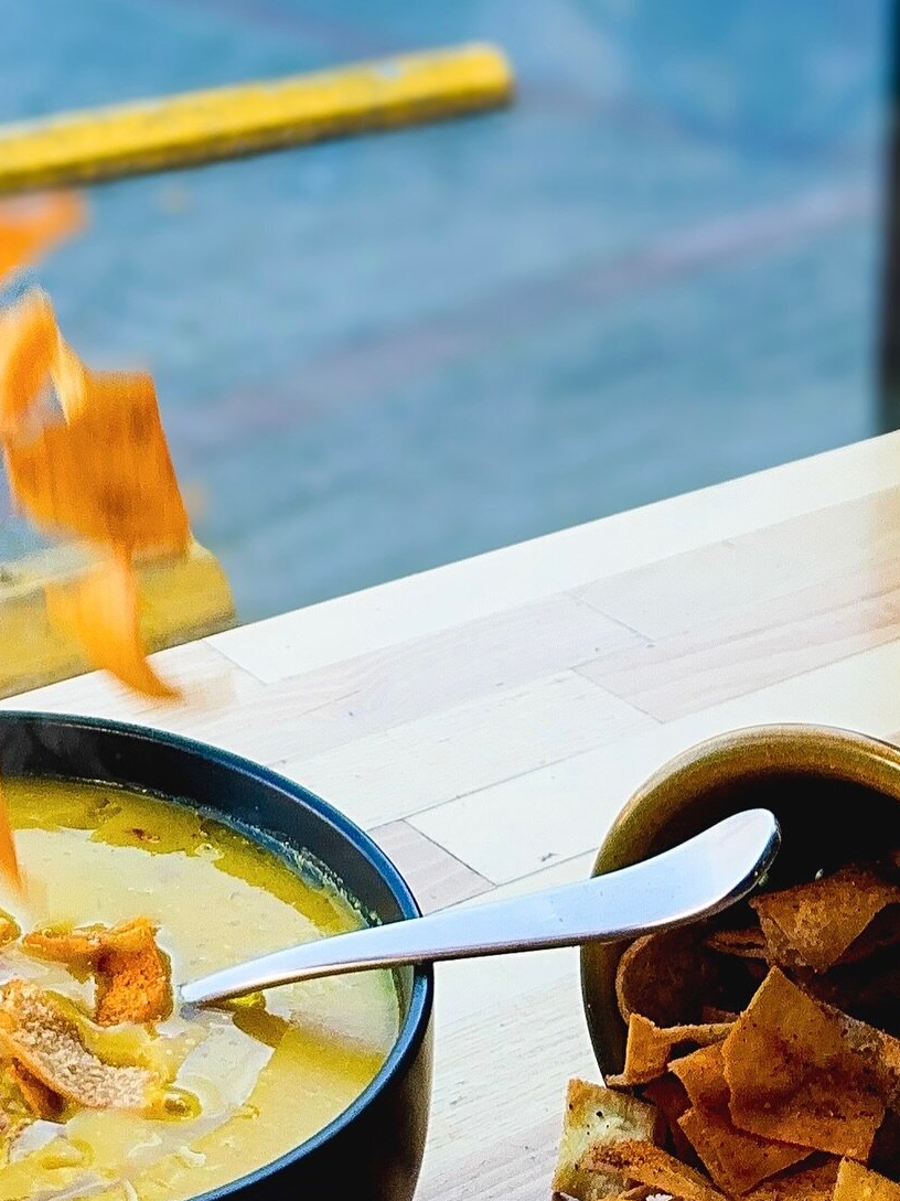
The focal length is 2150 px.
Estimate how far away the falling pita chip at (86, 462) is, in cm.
36.1
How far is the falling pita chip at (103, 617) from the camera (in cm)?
39.5
